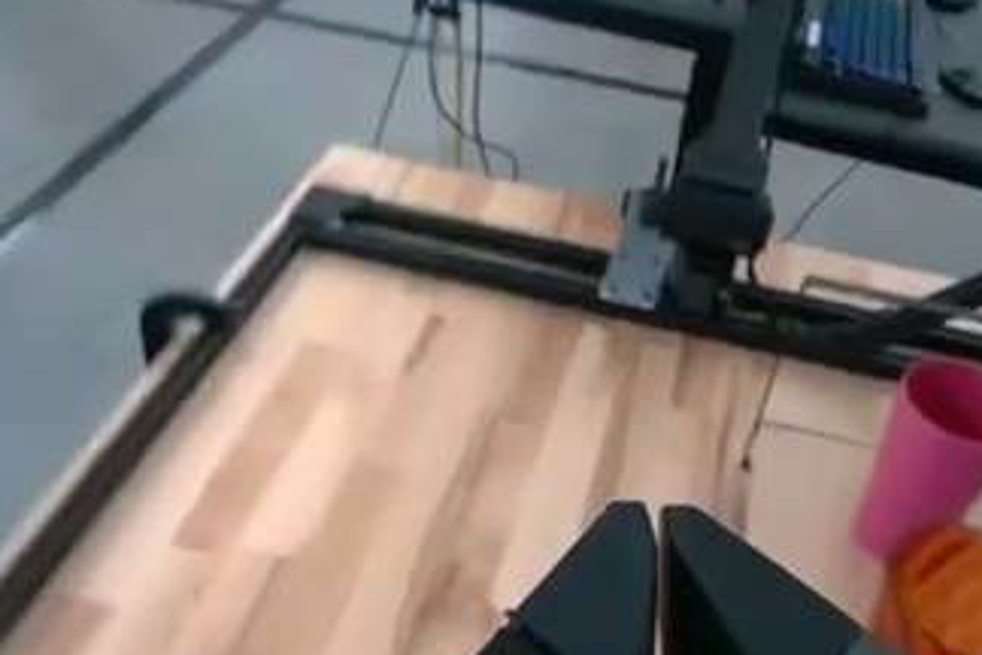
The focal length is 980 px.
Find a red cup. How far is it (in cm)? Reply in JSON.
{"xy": [910, 489], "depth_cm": 63.4}
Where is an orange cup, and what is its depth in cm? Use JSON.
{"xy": [965, 611], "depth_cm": 51.8}
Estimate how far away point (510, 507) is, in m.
0.715
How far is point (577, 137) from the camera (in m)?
2.787
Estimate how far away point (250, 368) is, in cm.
78.9
